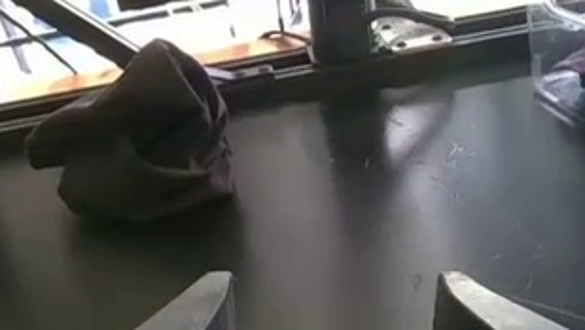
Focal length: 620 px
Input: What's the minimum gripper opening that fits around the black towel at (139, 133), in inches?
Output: 4.6in.
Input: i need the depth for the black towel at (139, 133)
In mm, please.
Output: 357mm.
